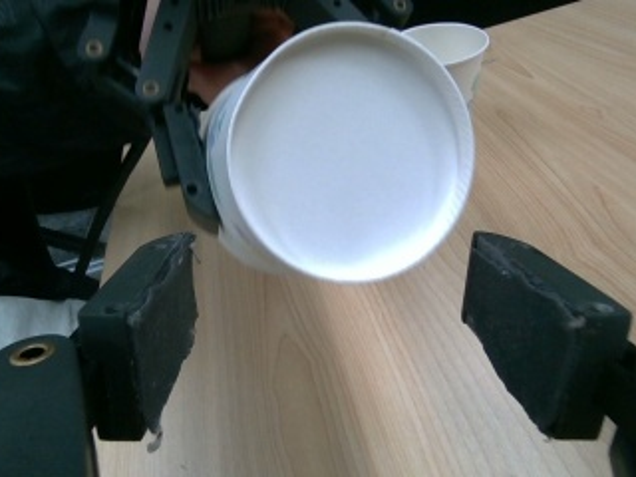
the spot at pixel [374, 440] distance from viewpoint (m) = 0.20
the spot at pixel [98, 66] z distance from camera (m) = 0.14
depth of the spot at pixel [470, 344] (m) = 0.23
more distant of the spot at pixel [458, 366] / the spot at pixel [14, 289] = spot at pixel [14, 289]
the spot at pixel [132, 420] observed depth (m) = 0.07
